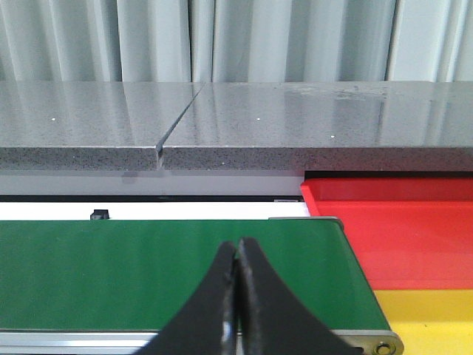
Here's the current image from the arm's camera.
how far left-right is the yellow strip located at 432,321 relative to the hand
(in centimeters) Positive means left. -18.1
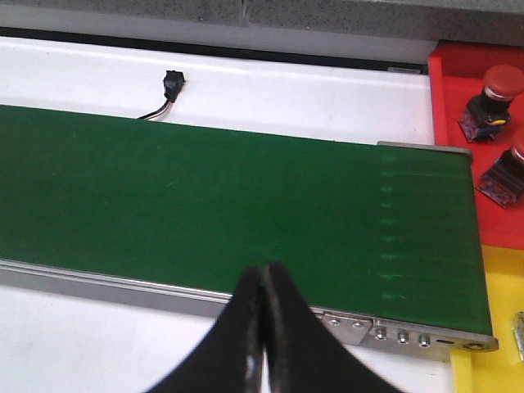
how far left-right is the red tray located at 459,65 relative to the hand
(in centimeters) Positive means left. -22.3
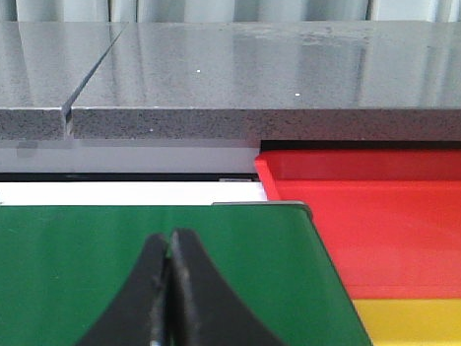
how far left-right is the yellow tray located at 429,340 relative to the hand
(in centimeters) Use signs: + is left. -18.1
